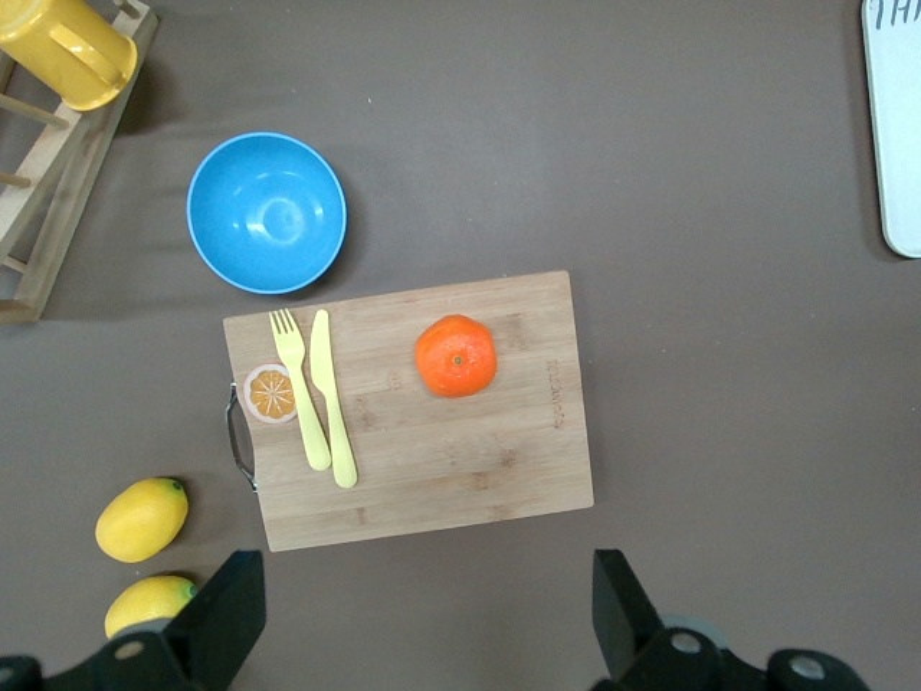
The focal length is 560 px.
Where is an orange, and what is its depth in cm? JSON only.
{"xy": [455, 351], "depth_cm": 47.4}
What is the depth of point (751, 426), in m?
0.564
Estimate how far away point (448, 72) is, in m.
0.511
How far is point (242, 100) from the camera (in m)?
0.509
